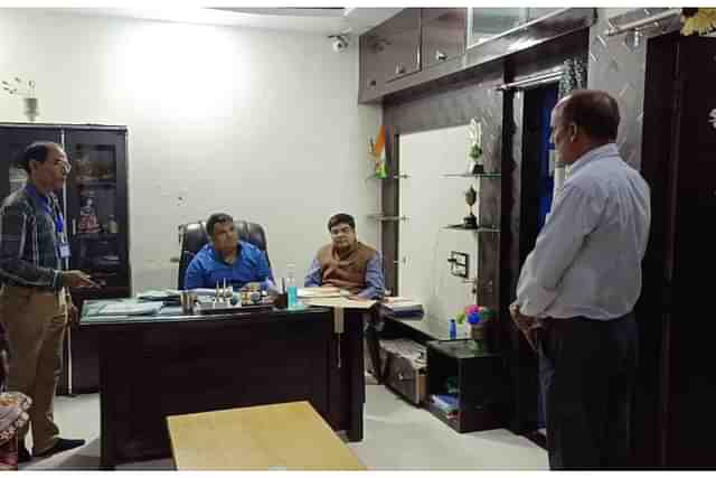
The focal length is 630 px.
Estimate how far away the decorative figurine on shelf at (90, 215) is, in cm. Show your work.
Edge pixels: (90, 196), (90, 234)
True size ≈ 24.8 cm
Size in pixels = 234 - 196 = 38 px
Distance from the camera = focal length × true size / size in pixels = 630 × 24.8 / 38 = 411.2 cm
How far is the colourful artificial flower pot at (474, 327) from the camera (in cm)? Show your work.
Edge pixels: (478, 305), (478, 349)
True size ≈ 25.3 cm
Size in pixels = 349 - 305 = 44 px
Distance from the camera = focal length × true size / size in pixels = 630 × 25.3 / 44 = 362.2 cm
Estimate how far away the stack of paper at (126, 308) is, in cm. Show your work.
Edge pixels: (97, 310), (161, 308)
True size ≈ 30.5 cm
Size in pixels = √((161 - 97)² + (310 - 308)²) = 64 px
Distance from the camera = focal length × true size / size in pixels = 630 × 30.5 / 64 = 300.2 cm
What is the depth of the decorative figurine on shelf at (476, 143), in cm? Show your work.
Edge pixels: (474, 118), (477, 175)
True size ≈ 32.6 cm
Size in pixels = √((477 - 474)² + (175 - 118)²) = 57 px
Distance from the camera = focal length × true size / size in pixels = 630 × 32.6 / 57 = 360.3 cm
